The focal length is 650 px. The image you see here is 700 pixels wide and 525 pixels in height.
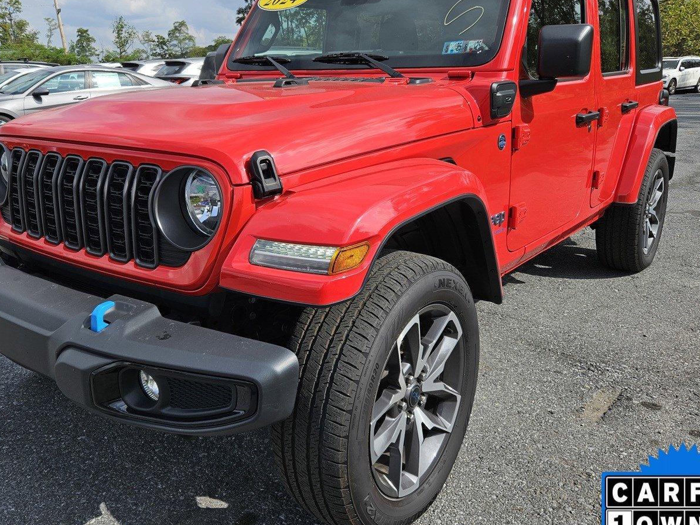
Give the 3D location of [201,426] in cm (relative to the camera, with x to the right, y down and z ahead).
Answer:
(-40, 44, 178)

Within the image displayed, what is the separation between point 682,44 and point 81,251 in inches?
1734

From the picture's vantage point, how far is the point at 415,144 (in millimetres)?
2433

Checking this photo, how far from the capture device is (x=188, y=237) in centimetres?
195

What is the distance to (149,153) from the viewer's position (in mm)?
1979

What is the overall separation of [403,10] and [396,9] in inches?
1.7

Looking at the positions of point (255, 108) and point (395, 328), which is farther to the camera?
point (255, 108)

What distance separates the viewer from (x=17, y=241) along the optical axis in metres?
2.43

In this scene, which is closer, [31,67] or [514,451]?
[514,451]

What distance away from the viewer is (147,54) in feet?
194

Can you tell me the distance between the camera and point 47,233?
233 centimetres

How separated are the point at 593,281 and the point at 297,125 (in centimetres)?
320

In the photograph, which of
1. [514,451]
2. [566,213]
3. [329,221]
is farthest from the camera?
[566,213]

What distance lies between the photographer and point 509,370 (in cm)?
338

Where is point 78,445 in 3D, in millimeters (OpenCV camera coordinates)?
(-1128, 761, 2699)

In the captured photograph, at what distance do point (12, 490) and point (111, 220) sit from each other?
3.76ft

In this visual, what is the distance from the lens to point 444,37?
2.99 metres

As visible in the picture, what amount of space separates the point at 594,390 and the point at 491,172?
118 cm

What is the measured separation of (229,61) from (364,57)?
0.93 m

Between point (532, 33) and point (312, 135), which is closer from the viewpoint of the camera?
point (312, 135)

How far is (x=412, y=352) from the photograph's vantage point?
2170 millimetres

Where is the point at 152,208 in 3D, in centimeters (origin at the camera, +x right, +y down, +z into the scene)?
(-60, -16, 195)

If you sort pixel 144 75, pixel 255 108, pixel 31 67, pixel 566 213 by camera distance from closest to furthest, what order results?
pixel 255 108, pixel 566 213, pixel 144 75, pixel 31 67
